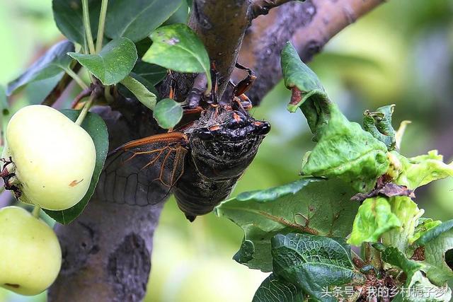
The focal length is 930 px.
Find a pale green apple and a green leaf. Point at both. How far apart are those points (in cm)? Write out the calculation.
Pale green apple: at (49, 157), depth: about 24.3 cm
Green leaf: at (332, 131), depth: about 23.3 cm
Offset across the image: about 7.2 cm
Depth offset = 24.3 - 23.3 = 1.0 cm
Total distance = sqrt(offset across the image^2 + depth offset^2) = sqrt(7.2^2 + 1.0^2) = 7.3 cm
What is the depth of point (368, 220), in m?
0.231
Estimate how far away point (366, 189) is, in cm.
23.8
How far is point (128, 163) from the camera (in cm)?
29.1
